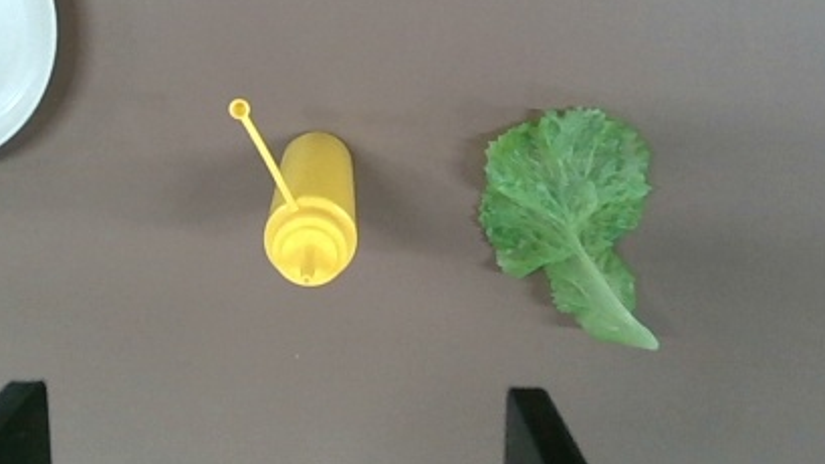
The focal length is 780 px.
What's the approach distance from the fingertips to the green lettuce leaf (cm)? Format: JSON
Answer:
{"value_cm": 34.6}
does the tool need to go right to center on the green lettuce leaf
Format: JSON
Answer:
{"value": true}
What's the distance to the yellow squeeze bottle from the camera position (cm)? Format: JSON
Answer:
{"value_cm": 38.7}
